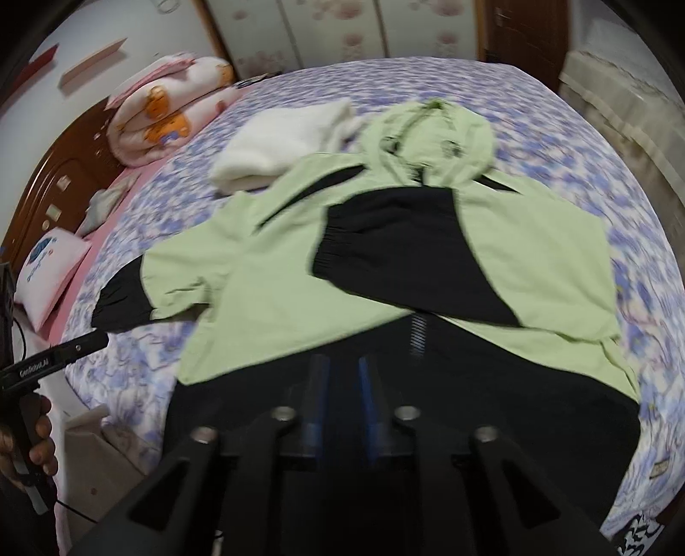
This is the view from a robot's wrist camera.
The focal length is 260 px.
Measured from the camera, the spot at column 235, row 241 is 36 cm away.
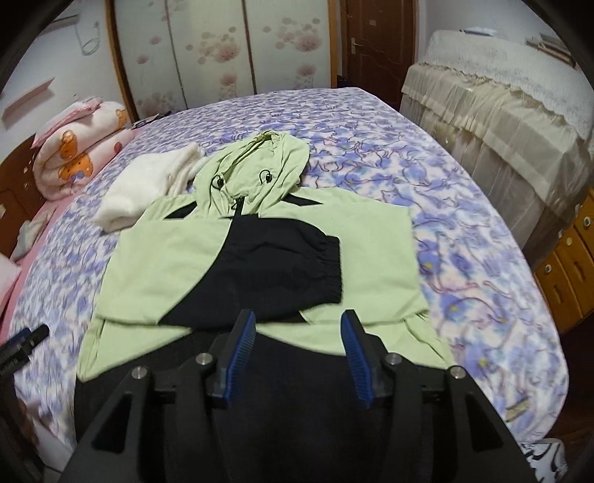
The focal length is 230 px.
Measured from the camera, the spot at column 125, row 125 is 98 cm away.
